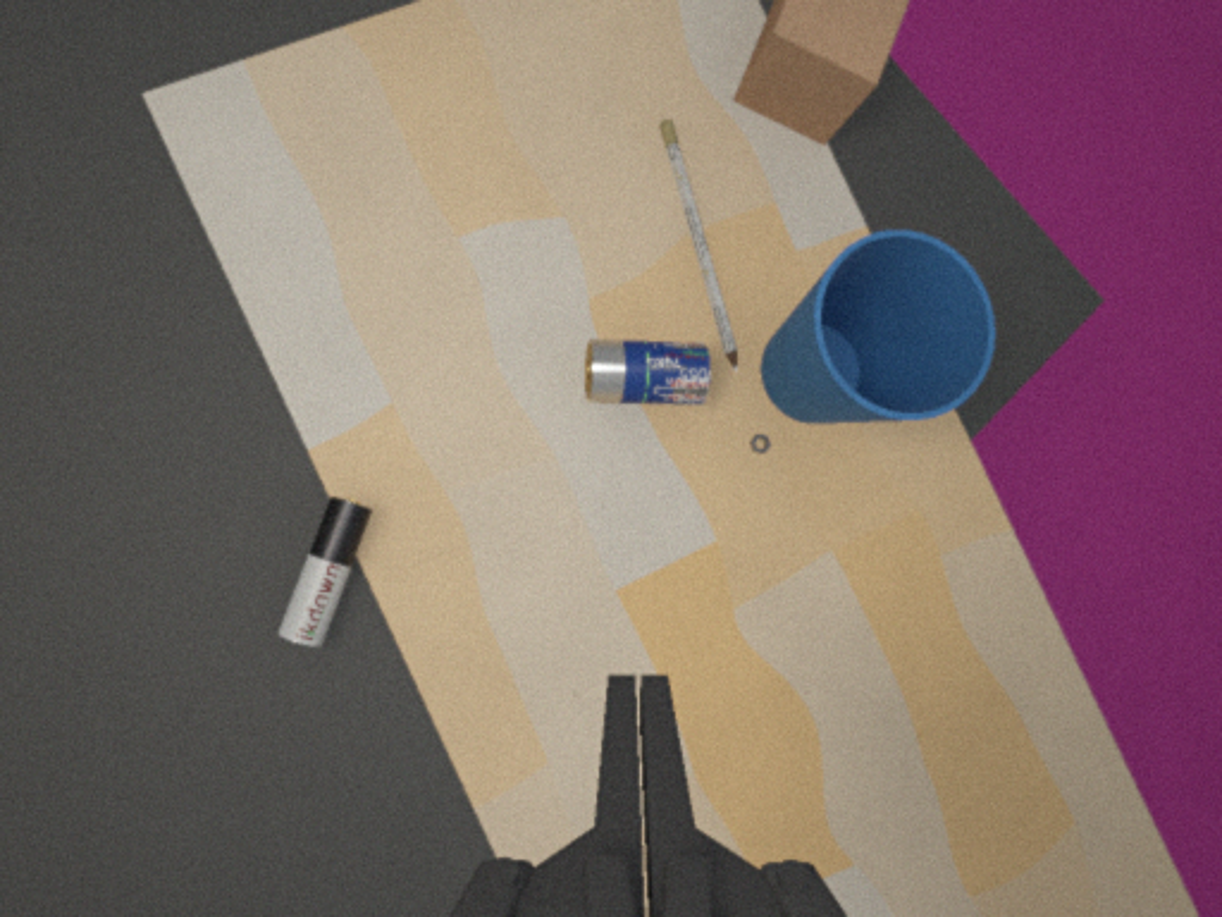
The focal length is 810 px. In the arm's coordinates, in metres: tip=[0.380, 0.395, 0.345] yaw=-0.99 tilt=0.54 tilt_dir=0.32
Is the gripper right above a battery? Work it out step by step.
Battery: pixel (325, 571)
Going straight down, the gripper lands at: (539, 597)
Error right in the picture ≈ -0.104 m
Error up in the picture ≈ 0.013 m
Picture right, in the arm's axes = (cos(yaw), sin(yaw)) = (cos(-0.99), sin(-0.99)) = (0.549, -0.836)
Picture up, in the arm's axes = (-sin(yaw), cos(yaw)) = (0.836, 0.549)
Move = error right × picture right + error up × picture up = -0.104 × (0.549, -0.836) + 0.013 × (0.836, 0.549) = (-0.046, 0.094) m
Goal = tip + move = (0.380, 0.395) + (-0.046, 0.094) = (0.334, 0.489) m
Distance to move = √((-0.046)² + 0.094²) = 0.105 m
Lined up (within 0.02 m)? 0.105 ≥ 0.02, so no
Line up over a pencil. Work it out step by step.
Pencil: pixel (700, 242)
Going straight down, the gripper lands at: (539, 597)
Error right in the picture ≈ 0.084 m
Error up in the picture ≈ 0.194 m
Picture right, in the arm's axes = (cos(yaw), sin(yaw)) = (cos(-0.99), sin(-0.99)) = (0.549, -0.836)
Picture up, in the arm's axes = (-sin(yaw), cos(yaw)) = (0.836, 0.549)
Move = error right × picture right + error up × picture up = 0.084 × (0.549, -0.836) + 0.194 × (0.836, 0.549) = (0.208, 0.036) m
Goal = tip + move = (0.380, 0.395) + (0.208, 0.036) = (0.588, 0.431) m
Distance to move = √(0.208² + 0.036²) = 0.211 m
Lined up to begin with (within 0.02 m)? 0.211 ≥ 0.02, so no
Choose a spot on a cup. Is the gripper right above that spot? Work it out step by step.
Cup: pixel (884, 335)
Going straight down, the gripper lands at: (539, 597)
Error right in the picture ≈ 0.178 m
Error up in the picture ≈ 0.140 m
Picture right, in the arm's axes = (cos(yaw), sin(yaw)) = (cos(-0.99), sin(-0.99)) = (0.549, -0.836)
Picture up, in the arm's axes = (-sin(yaw), cos(yaw)) = (0.836, 0.549)
Move = error right × picture right + error up × picture up = 0.178 × (0.549, -0.836) + 0.140 × (0.836, 0.549) = (0.215, -0.072) m
Goal = tip + move = (0.380, 0.395) + (0.215, -0.072) = (0.595, 0.323) m
Distance to move = √(0.215² + (-0.072)²) = 0.227 m
Lined up (within 0.02 m)? 0.227 ≥ 0.02, so no
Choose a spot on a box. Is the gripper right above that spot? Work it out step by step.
Box: pixel (819, 60)
Going straight down, the gripper lands at: (539, 597)
Error right in the picture ≈ 0.131 m
Error up in the picture ≈ 0.272 m
Picture right, in the arm's axes = (cos(yaw), sin(yaw)) = (cos(-0.99), sin(-0.99)) = (0.549, -0.836)
Picture up, in the arm's axes = (-sin(yaw), cos(yaw)) = (0.836, 0.549)
Move = error right × picture right + error up × picture up = 0.131 × (0.549, -0.836) + 0.272 × (0.836, 0.549) = (0.299, 0.040) m
Goal = tip + move = (0.380, 0.395) + (0.299, 0.040) = (0.679, 0.435) m
Distance to move = √(0.299² + 0.040²) = 0.302 m
Lined up (within 0.02 m)? 0.302 ≥ 0.02, so no
